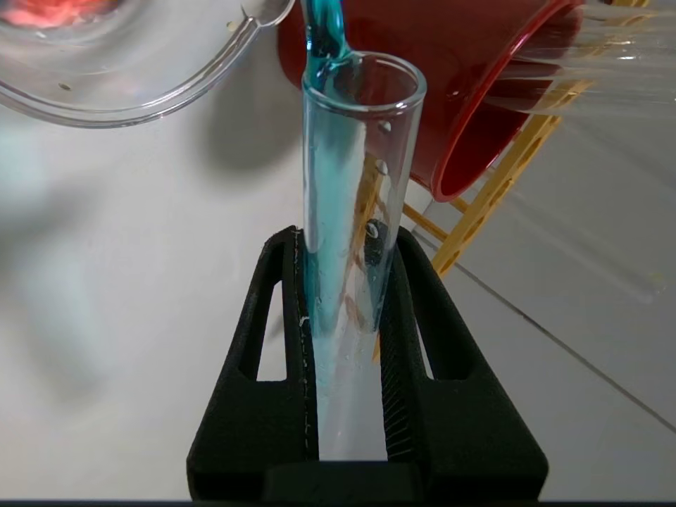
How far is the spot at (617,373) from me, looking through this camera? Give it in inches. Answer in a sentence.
From the lens, the spot at (617,373) is about 18.7 in away.

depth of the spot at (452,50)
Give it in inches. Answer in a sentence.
The camera sees the spot at (452,50) at a depth of 5.7 in.

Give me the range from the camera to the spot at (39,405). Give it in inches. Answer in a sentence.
Relative to the camera, the spot at (39,405) sits at a depth of 8.5 in.

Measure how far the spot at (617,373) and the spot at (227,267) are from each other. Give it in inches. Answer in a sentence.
The actual distance between the spot at (617,373) and the spot at (227,267) is close to 16.3 in.

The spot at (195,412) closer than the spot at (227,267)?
No.

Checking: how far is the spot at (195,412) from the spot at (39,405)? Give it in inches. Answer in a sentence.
The spot at (195,412) and the spot at (39,405) are 7.9 in apart.

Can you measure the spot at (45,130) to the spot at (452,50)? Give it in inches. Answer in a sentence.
The straight-line distance between the spot at (45,130) and the spot at (452,50) is 5.0 in.

